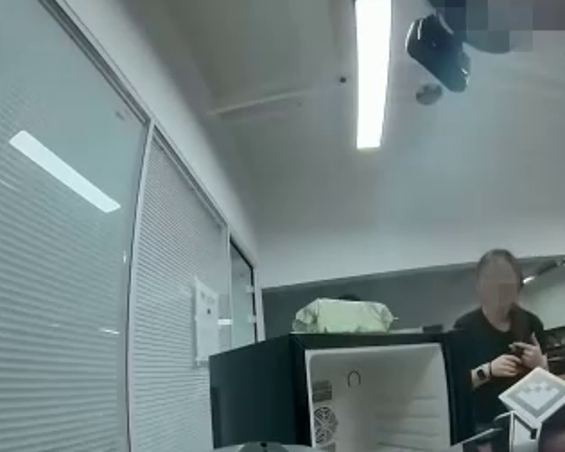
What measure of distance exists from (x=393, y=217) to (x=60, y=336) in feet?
10.619

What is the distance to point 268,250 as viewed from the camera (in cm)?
322.3

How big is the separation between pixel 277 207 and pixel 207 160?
4.776ft

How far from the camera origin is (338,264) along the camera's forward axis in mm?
3010

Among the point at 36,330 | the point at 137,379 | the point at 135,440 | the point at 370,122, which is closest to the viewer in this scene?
the point at 36,330

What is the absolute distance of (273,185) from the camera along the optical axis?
3.613m

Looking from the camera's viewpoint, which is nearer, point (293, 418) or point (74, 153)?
point (293, 418)

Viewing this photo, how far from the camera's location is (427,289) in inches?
126.63

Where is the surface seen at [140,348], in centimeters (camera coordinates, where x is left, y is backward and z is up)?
(53.3, -85.5, -43.4)

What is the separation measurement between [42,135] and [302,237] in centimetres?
275.7

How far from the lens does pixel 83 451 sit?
45.1cm

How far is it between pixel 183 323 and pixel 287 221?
2248 mm

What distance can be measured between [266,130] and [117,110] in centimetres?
197.8

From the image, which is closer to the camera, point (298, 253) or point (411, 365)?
point (411, 365)

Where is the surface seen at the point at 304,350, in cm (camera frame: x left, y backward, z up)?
(-3.0, -31.8, -15.6)

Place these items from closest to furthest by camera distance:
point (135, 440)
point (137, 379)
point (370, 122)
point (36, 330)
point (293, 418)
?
point (293, 418)
point (36, 330)
point (135, 440)
point (137, 379)
point (370, 122)

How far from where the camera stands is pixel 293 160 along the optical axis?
10.905 ft

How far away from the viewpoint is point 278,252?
319.2 centimetres

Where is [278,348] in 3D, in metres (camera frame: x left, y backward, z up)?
(0.003, -0.332, -0.161)

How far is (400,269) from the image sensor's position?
2.874 m

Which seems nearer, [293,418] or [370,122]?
[293,418]

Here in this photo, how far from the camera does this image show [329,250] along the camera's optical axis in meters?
3.102

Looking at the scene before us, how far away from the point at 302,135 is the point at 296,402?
3.014m
